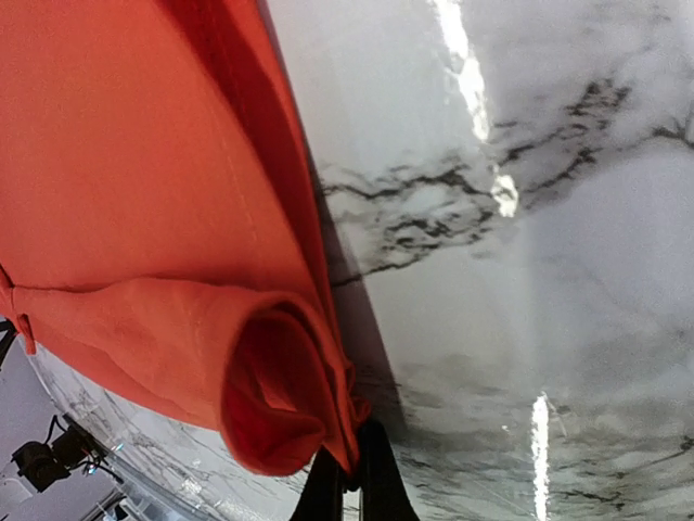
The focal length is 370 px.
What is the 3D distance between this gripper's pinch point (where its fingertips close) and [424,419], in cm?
2.6

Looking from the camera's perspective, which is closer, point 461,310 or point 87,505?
point 461,310

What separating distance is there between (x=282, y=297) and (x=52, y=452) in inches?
28.26

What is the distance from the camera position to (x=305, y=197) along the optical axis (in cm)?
7.1

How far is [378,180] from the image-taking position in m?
0.07

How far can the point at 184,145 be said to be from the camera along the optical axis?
0.263ft

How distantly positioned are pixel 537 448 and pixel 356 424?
1.74 inches

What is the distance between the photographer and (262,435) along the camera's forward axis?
3.21 inches

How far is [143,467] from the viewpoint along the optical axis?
11.88 inches

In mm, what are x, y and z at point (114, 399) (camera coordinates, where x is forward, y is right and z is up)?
(231, -167, -105)

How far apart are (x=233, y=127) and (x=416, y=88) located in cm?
3.5

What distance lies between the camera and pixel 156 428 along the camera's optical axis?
0.655 feet

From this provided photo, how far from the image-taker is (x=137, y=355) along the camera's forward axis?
0.413 feet

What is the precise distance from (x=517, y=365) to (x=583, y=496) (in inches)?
1.98

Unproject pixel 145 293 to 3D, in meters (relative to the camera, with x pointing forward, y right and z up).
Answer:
(0.106, -0.060, -0.011)

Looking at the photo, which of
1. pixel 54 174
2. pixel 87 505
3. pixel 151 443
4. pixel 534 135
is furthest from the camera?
pixel 87 505

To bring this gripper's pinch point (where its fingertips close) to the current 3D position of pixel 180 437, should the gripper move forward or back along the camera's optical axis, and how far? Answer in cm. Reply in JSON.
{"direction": "forward", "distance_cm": 8.7}

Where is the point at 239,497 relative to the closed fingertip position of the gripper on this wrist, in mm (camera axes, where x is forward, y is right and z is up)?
(88, -59, -87)

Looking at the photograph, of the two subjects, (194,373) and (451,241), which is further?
(194,373)

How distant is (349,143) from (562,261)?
0.137ft

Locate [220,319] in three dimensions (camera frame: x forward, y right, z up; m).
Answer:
(0.079, -0.026, -0.013)

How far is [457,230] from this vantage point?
6.1 cm

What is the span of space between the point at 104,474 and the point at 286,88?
102.1cm

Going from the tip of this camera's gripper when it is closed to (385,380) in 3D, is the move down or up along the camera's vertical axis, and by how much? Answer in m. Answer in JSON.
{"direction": "up", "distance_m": 0.023}

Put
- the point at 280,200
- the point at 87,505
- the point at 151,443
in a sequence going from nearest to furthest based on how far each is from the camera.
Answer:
1. the point at 280,200
2. the point at 151,443
3. the point at 87,505

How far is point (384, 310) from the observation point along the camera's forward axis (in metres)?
0.08

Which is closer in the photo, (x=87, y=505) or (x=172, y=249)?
(x=172, y=249)
